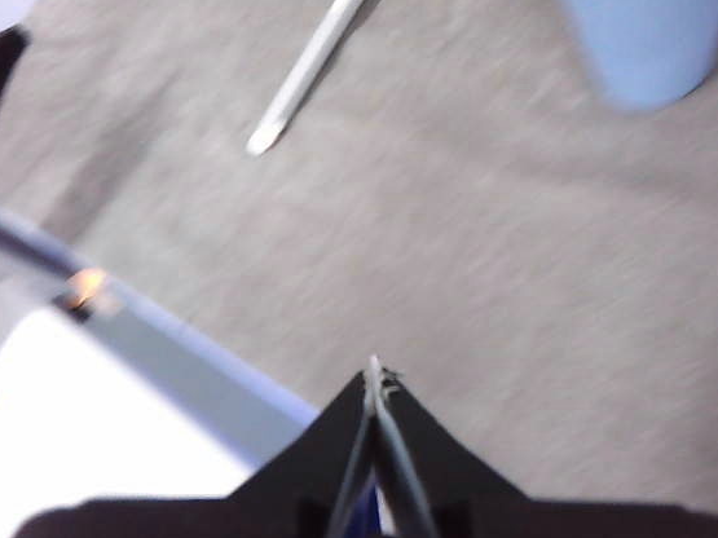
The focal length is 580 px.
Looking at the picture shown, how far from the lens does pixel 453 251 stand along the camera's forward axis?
1.085ft

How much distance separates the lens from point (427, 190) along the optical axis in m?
0.36

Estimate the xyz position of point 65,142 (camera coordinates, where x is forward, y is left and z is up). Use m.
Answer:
(0.582, 0.286, 0.123)

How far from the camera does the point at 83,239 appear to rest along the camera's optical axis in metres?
0.50

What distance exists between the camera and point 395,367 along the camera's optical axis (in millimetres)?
319

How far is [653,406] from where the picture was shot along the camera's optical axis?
0.831ft

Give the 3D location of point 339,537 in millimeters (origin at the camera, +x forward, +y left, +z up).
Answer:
(85, 3, -39)

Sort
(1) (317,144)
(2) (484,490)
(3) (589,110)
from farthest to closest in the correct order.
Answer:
(1) (317,144) > (3) (589,110) > (2) (484,490)

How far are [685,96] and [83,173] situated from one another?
485 mm

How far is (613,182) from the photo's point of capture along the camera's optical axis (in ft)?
0.99

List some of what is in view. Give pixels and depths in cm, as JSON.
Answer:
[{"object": "cup", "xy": [646, 31], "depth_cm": 24.8}, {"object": "brush handle", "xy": [315, 62], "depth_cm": 45.0}]

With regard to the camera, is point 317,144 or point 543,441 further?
point 317,144

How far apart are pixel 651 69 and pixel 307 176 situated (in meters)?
0.22

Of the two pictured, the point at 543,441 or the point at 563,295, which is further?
the point at 563,295

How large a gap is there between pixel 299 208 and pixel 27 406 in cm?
25.2

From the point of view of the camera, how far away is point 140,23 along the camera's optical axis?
0.61m

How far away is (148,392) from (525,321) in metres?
0.25

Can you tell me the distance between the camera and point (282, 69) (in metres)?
0.47
